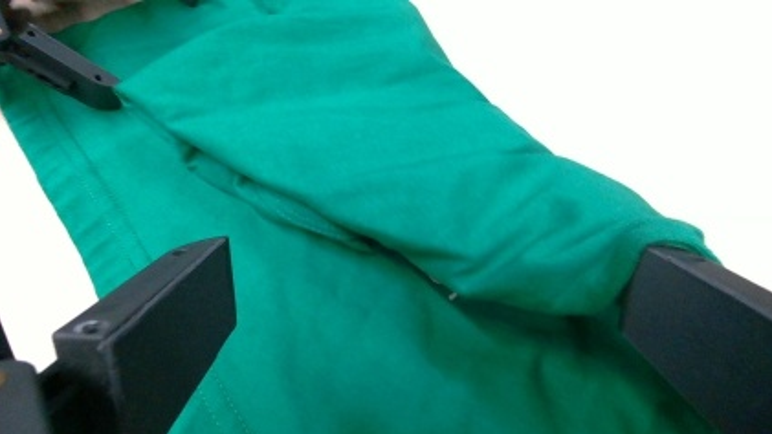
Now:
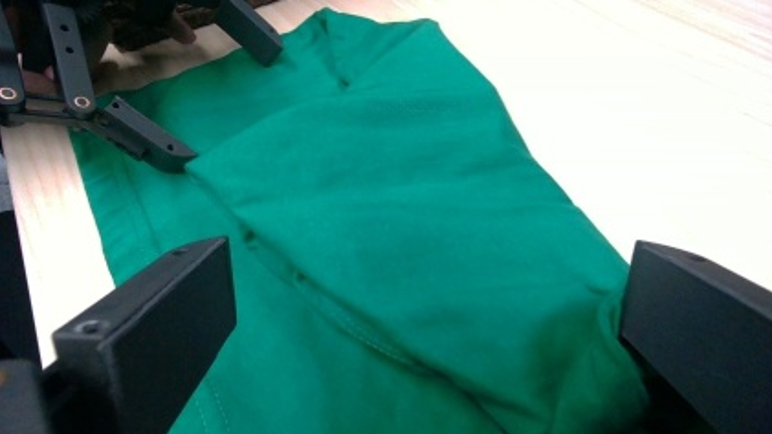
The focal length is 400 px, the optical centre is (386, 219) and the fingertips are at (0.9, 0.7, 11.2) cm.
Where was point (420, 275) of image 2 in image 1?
[350, 163]
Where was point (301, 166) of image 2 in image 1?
[231, 81]
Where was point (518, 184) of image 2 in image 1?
[439, 88]
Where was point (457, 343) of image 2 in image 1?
[380, 208]
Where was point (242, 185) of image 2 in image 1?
[174, 101]
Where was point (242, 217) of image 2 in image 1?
[176, 129]
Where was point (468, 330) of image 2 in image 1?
[389, 197]
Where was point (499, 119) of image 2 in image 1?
[419, 32]
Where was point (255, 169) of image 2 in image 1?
[185, 85]
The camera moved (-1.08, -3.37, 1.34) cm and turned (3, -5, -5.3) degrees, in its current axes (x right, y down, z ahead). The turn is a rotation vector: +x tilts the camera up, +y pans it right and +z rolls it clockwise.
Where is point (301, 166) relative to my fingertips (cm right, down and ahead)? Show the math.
In image 1: (231, 81)
Lens distortion: small
Corrected for the turn = (231, 81) rotated by (-3, 5, 5.3) degrees = (284, 96)
Shift in y = 96 - 166 = -70 px
Pixels from centre = 96 - 219 = -123 px
Depth = (focal length * move down - pixels from centre * move ahead) / shift = (400 * (-3.37) - (-123) * 1.34) / (-70) = (-1348 - (-164.82)) / (-70) = -1183.18 / (-70) = 16.9 cm
Right of the camera = (x - centre x) * depth / focal length = (301 - 386) * 16.9 / 400 = -3.6 cm
Down from the camera = (y - centre y) * depth / focal length = (166 - 219) * 16.9 / 400 = -2.2 cm
From the fingertips = (right, down, depth) - fingertips = (-3.6, -2.2, 16.9) - (0.9, 0.7, 11.2) = (-4.5, -2.9, 5.7) cm
Is that point where the fingertips would close? no
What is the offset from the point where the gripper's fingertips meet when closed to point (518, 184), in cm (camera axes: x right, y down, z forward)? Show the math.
In image 1: (439, 88)
Lens distortion: small
Corrected for the turn = (439, 88) rotated by (-3, 5, 5.3) degrees = (485, 116)
Shift in y = 116 - 184 = -68 px
Pixels from centre = 116 - 219 = -103 px
Depth = (focal length * move down - pixels from centre * move ahead) / shift = (400 * (-3.37) - (-103) * 1.34) / (-68) = (-1348 - (-138.02)) / (-68) = -1209.98 / (-68) = 17.8 cm
Right of the camera = (x - centre x) * depth / focal length = (518 - 386) * 17.8 / 400 = 5.9 cm
Down from the camera = (y - centre y) * depth / focal length = (184 - 219) * 17.8 / 400 = -1.6 cm
From the fingertips = (right, down, depth) - fingertips = (5.9, -1.6, 17.8) - (0.9, 0.7, 11.2) = (5.0, -2.3, 6.6) cm
Is that point where the fingertips would close? no
